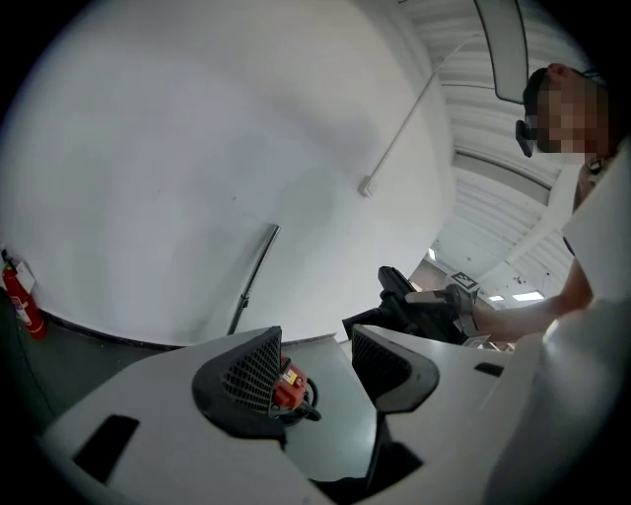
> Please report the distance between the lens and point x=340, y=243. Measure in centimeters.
85.8 cm.
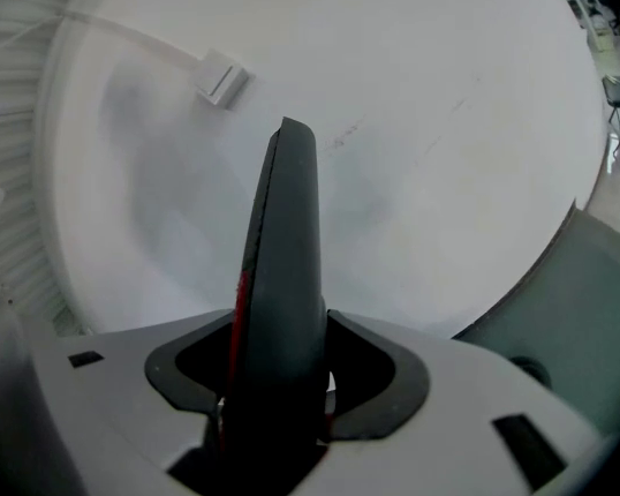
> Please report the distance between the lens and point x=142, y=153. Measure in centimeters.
28.4 cm.
